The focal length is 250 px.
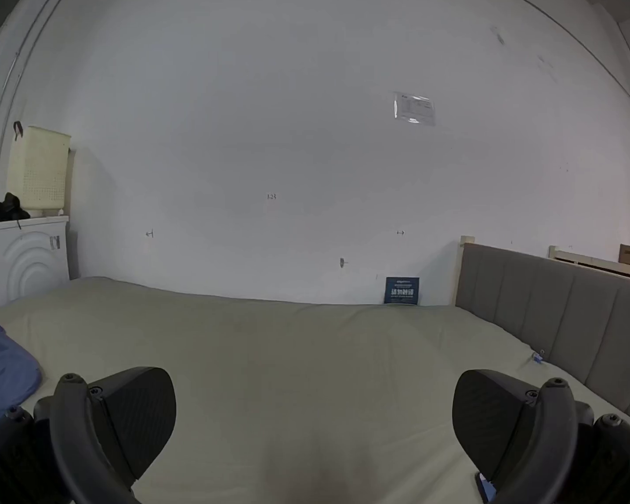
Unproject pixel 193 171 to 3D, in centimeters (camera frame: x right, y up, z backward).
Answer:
(-57.7, 38.0, -106.2)

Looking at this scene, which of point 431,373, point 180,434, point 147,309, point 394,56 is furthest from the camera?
point 394,56

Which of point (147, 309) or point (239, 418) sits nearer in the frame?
point (239, 418)

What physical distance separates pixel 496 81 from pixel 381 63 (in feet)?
2.567

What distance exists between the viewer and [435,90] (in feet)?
3.395

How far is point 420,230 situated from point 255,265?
800 mm

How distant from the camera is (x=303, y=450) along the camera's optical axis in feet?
1.067

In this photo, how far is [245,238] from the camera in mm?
1113

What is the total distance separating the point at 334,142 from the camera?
1.067m

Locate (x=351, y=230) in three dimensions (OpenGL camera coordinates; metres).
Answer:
(0.165, 0.097, -1.126)

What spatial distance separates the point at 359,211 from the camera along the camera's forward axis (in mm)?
1116

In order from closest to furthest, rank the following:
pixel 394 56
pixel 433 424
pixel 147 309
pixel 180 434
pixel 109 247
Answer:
pixel 180 434 → pixel 433 424 → pixel 147 309 → pixel 394 56 → pixel 109 247

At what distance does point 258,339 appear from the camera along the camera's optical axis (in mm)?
717

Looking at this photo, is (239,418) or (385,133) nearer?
(239,418)

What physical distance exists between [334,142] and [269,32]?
73.5 centimetres

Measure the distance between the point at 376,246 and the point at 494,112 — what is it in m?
1.095

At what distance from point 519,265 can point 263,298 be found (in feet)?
3.521

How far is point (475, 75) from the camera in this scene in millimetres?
1018

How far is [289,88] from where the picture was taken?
3.345ft

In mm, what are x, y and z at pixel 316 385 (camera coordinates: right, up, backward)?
(2, -300, -509)

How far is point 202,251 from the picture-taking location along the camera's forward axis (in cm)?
111.4

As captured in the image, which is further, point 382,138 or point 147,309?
point 382,138

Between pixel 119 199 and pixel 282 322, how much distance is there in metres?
1.096
